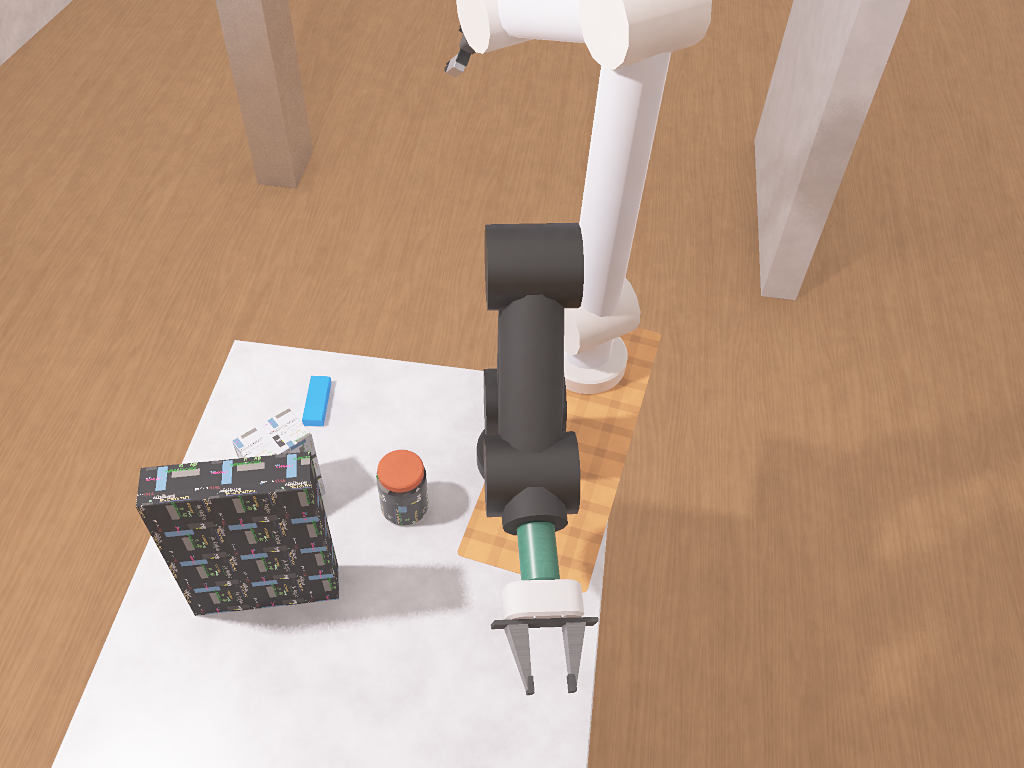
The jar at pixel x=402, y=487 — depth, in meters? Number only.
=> 1.35
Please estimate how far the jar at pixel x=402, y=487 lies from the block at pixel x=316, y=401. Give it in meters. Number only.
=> 0.29
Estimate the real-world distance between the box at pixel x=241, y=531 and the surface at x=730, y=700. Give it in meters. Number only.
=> 1.44
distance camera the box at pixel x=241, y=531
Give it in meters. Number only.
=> 1.17
